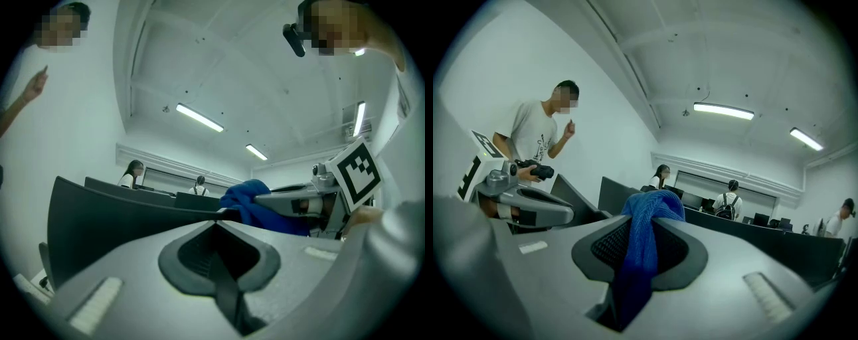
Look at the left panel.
Question: Quick one: the surface at (163, 222) or the cloth near (247, 198), which is farther out from the camera?
Answer: Farther: the cloth near (247, 198)

Question: Which of the two, the surface at (265, 130) or the surface at (231, 178), is further from the camera?
Answer: It would be the surface at (231, 178).

Question: The surface at (146, 143) and the surface at (248, 94): which is further from the camera?
Answer: It would be the surface at (146, 143).

Question: Let me check the distance from the surface at (163, 222) to the cloth near (247, 198).
Answer: approx 13 cm

Question: What's the z-distance of the surface at (263, 95) from the camera?
Answer: I'd estimate 186 cm.

Question: what depth is the surface at (199, 102) at
Answer: Depth: 228 cm.

Question: Between the surface at (263, 95) and the surface at (265, 130), what's the distance?
Answer: I'd say 118 cm.

